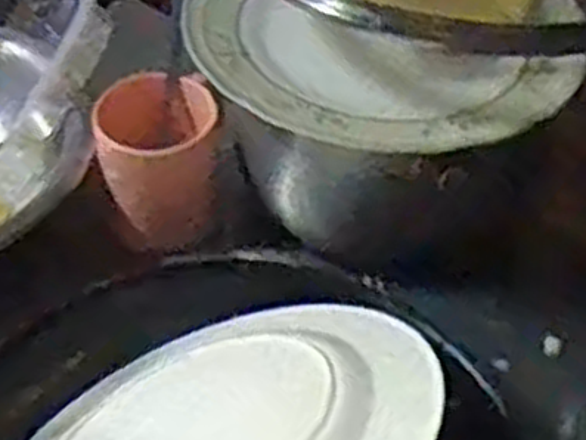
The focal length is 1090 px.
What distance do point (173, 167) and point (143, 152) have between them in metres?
0.021

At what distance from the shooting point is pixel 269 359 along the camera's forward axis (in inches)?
21.63

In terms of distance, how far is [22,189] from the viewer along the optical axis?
2.344 feet

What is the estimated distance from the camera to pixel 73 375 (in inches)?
24.11

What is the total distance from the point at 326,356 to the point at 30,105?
283 millimetres

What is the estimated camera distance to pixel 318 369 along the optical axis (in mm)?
524

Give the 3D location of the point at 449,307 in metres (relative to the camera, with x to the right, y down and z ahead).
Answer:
(0.102, 0.057, 0.724)

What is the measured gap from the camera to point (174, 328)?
643 millimetres

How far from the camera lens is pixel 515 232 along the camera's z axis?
2.367ft

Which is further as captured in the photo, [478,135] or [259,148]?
[259,148]

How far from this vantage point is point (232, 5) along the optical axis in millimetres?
679

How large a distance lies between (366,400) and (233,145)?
25.2 centimetres

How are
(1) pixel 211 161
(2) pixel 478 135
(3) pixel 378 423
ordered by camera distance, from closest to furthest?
(3) pixel 378 423 → (2) pixel 478 135 → (1) pixel 211 161

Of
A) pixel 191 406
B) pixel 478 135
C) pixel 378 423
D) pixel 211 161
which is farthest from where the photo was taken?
pixel 211 161

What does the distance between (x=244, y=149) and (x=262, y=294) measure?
0.103m

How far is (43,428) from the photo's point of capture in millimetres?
598

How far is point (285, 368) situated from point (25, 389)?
155mm

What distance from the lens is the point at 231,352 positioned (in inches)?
22.46

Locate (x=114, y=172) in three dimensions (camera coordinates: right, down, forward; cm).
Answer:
(-11.2, -3.0, 68.3)

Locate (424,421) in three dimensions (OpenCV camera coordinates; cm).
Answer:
(5.7, 8.7, 48.2)

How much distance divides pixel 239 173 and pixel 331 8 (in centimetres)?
15.4

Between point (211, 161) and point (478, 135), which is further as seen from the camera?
point (211, 161)

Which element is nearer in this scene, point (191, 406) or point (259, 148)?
point (191, 406)
